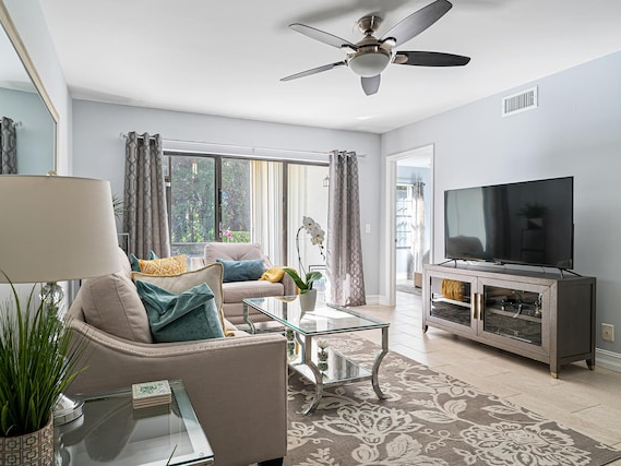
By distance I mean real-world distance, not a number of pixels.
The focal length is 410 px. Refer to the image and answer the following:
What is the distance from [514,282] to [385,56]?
213 centimetres

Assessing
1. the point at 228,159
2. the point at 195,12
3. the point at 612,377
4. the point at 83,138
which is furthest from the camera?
the point at 228,159

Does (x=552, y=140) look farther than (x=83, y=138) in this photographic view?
No

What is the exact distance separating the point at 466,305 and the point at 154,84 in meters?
3.73

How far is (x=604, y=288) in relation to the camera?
3.42 meters

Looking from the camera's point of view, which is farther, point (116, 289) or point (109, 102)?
point (109, 102)

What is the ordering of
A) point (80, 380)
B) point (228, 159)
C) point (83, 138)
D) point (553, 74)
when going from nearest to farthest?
point (80, 380), point (553, 74), point (83, 138), point (228, 159)

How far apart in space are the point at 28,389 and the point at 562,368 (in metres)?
3.69

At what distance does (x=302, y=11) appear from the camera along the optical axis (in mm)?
2697

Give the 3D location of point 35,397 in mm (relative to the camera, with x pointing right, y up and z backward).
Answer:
(-625, -375, -929)

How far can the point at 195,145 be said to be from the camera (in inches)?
203

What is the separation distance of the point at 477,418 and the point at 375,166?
14.2ft

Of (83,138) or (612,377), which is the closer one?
(612,377)

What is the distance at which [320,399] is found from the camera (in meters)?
2.56

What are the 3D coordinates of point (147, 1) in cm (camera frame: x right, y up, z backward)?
(-101, 144, -256)

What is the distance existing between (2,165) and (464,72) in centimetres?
356

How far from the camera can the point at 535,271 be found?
12.7 ft

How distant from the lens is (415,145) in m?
5.53

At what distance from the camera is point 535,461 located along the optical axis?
201cm

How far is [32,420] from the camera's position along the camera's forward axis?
3.06ft

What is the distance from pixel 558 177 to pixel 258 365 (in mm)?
3308

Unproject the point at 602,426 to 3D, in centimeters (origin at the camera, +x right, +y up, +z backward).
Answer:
(165, -109, -239)

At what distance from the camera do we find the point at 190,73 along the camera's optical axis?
3780 millimetres
